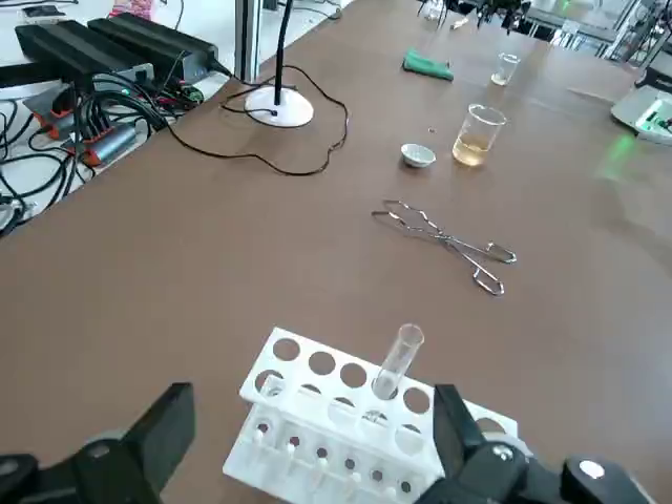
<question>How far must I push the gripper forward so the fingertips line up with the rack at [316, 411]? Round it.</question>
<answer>15 centimeters.</answer>
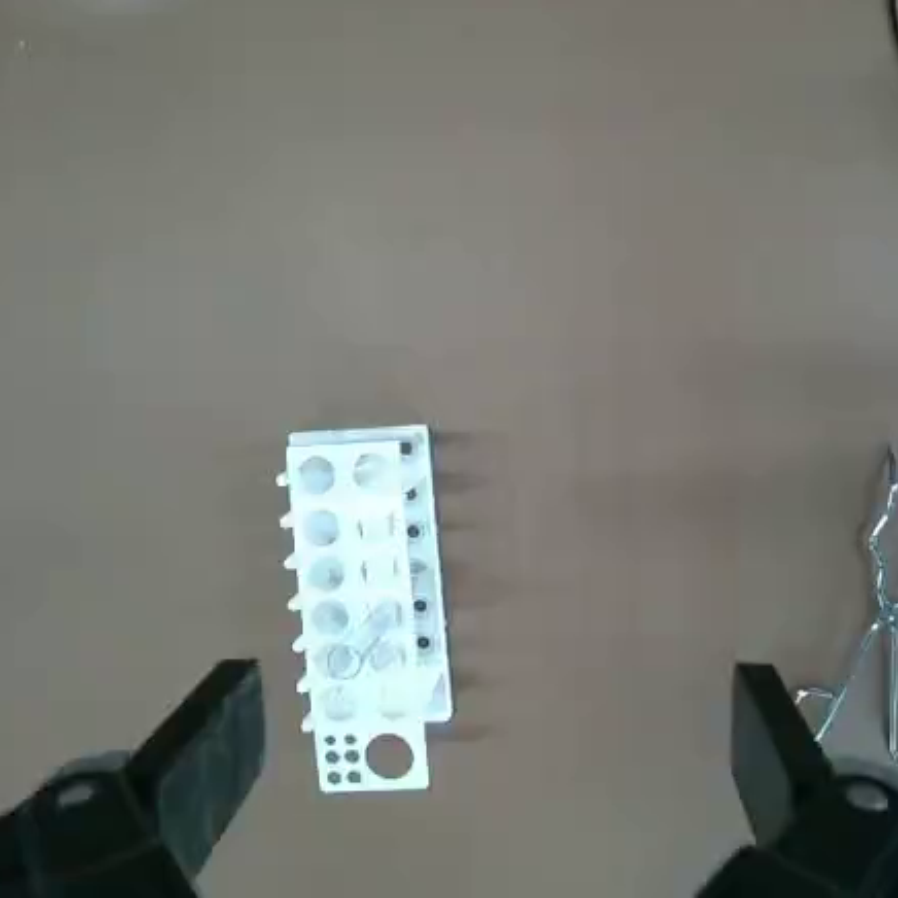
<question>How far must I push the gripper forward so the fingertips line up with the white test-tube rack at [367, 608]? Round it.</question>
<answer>32 centimeters.</answer>
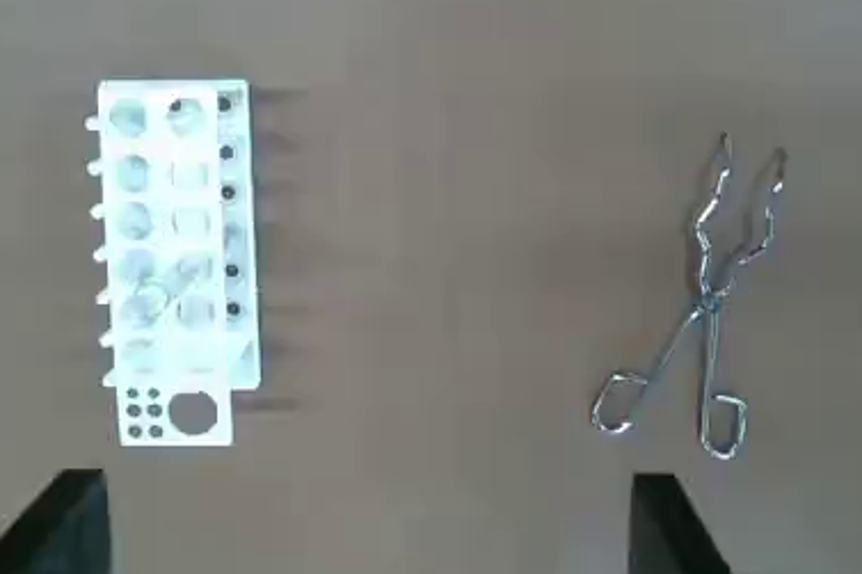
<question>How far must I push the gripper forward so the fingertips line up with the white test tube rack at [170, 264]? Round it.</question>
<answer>37 centimeters.</answer>
